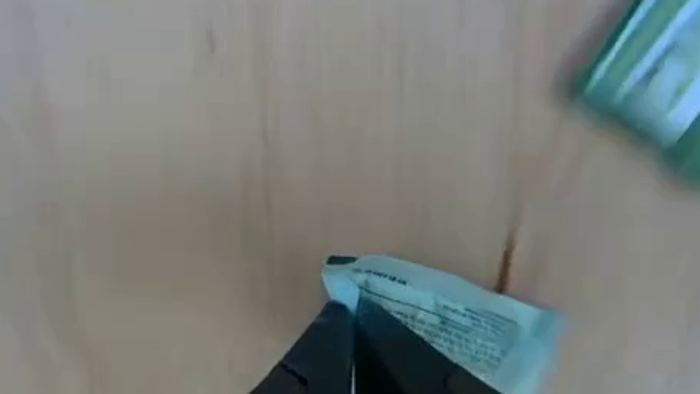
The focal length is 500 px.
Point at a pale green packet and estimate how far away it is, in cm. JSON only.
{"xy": [486, 330], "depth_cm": 11.0}
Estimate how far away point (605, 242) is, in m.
0.107
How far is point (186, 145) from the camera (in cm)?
10.5
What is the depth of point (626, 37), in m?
0.096
